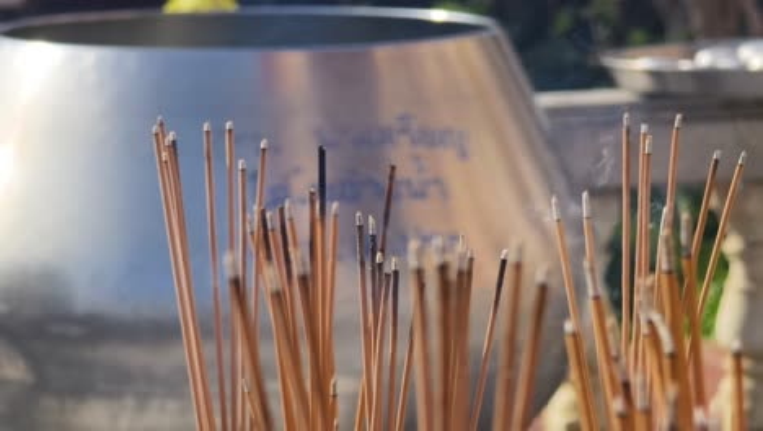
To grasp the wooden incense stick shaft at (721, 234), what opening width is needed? 0.3 centimeters
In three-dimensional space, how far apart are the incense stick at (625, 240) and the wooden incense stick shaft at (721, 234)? 4.0 centimeters
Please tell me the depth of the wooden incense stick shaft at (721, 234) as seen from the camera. 89.8 centimeters
